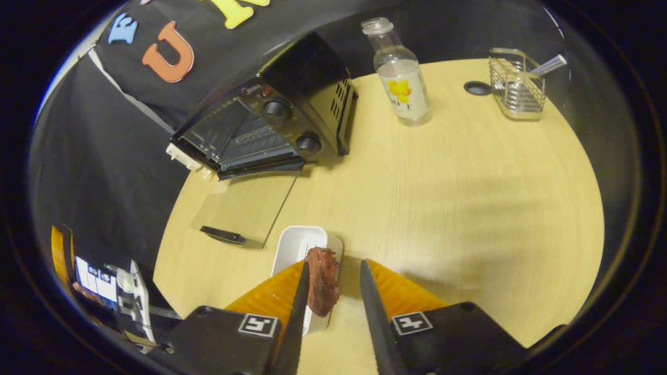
- which of the white dish at (296, 246) and the food at (323, 281) does the camera see from farther away
- the white dish
- Find the real distance, not the image one, between the food at (323, 281) and the surface at (345, 331). Use centimetres.
- roughly 12.3 centimetres
- Need the closer of the surface at (243, 284) and the surface at (269, 91) to the camera.
- the surface at (269, 91)
- In this image, is the surface at (277, 69) over 30 centimetres away from the camera? Answer yes or no.
- no
- Which has more distance from the camera: the surface at (467, 215) or the surface at (249, 51)?
- the surface at (249, 51)
- Could you estimate how far the surface at (373, 312) is from the camera? Use centimetres.
- roughly 8.6 centimetres
